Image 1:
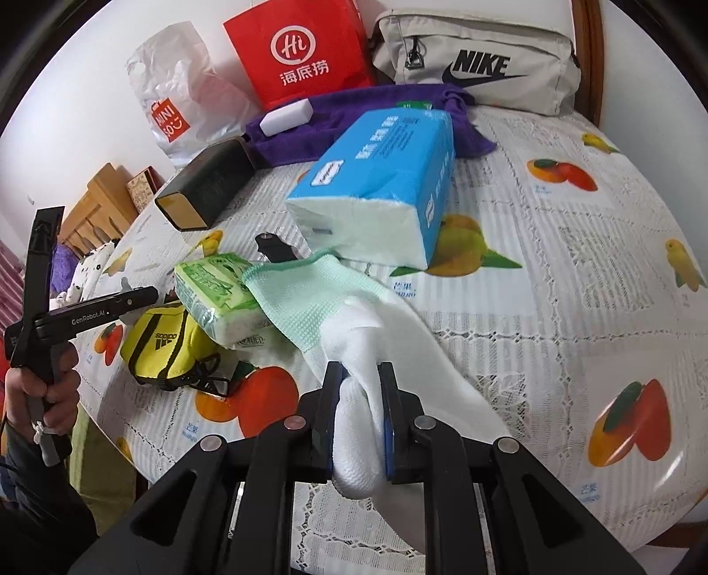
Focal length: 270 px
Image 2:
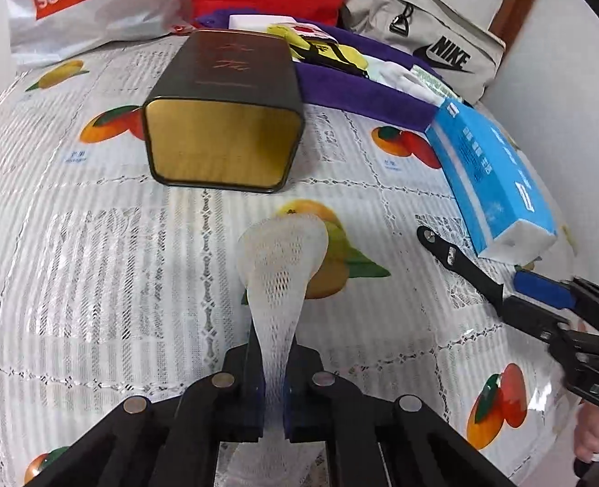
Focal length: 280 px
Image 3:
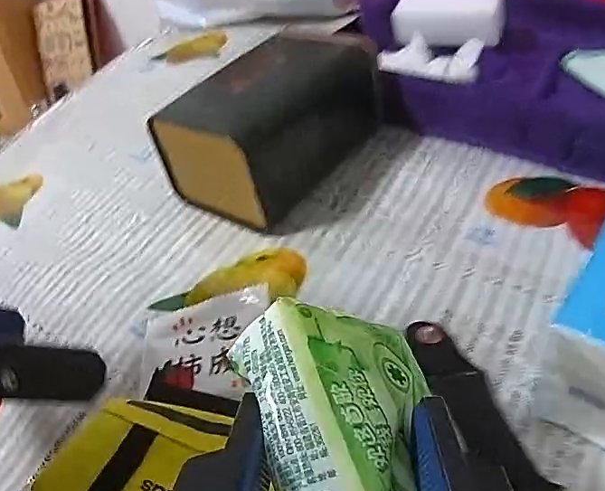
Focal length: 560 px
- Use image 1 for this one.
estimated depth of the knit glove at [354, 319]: 0.134 m.
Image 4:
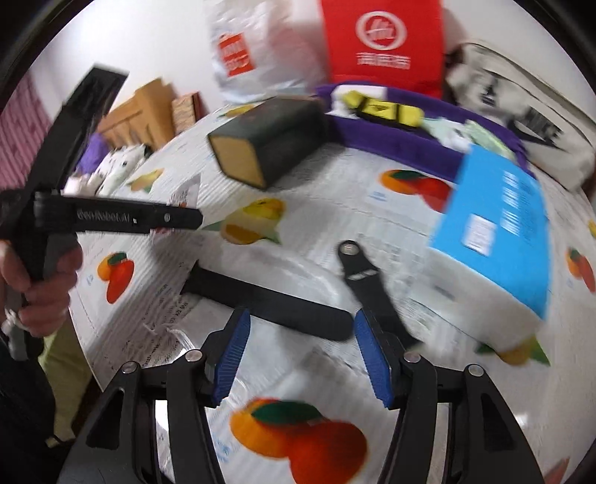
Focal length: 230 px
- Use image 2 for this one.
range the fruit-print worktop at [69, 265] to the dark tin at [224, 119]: 0.111 m.
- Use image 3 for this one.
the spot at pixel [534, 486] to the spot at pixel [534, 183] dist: 0.177 m.
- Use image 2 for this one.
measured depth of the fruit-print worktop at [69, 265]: 0.110 m.
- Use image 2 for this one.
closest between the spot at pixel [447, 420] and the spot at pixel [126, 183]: The spot at pixel [447, 420].
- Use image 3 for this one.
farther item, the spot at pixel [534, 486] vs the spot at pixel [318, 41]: The spot at pixel [318, 41].
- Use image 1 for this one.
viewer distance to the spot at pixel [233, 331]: 0.138 m.
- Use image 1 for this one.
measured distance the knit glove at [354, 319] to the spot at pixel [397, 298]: 0.038 m.
